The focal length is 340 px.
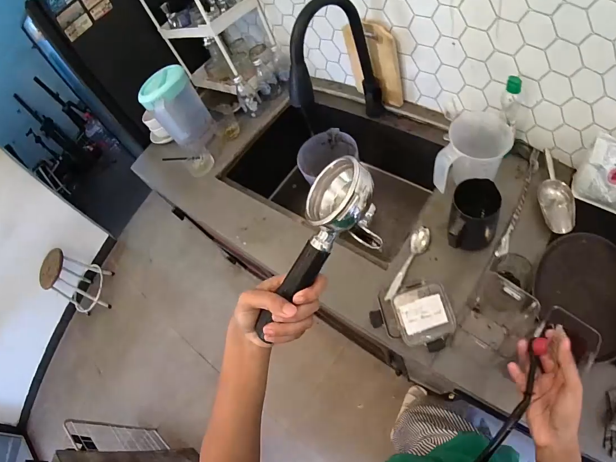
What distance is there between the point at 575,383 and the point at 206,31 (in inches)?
44.12

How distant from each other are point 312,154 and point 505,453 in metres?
0.845

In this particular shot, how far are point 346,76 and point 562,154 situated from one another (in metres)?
0.656

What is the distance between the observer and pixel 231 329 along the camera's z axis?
0.384 m

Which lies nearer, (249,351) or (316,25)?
(249,351)

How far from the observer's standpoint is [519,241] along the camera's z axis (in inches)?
24.23

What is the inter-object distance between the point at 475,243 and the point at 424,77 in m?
0.444

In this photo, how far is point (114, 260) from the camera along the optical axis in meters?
2.137

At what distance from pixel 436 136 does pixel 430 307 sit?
0.471 m

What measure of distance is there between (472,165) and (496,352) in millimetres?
376

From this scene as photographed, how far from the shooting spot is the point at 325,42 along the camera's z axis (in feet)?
2.946

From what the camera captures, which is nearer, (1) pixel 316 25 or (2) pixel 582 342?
(2) pixel 582 342

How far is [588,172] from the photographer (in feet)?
1.774

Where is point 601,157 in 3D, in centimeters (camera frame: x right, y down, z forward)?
(57.8, -16.7, 49.2)

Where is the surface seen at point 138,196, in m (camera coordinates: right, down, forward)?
(-1.428, -0.308, 2.629)

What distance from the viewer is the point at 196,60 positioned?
3.757 ft

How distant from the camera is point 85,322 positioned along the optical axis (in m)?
1.971

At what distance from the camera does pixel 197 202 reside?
3.371ft

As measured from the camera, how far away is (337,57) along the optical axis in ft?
3.024

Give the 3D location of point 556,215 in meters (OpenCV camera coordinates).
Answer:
(0.528, -0.044, 0.597)
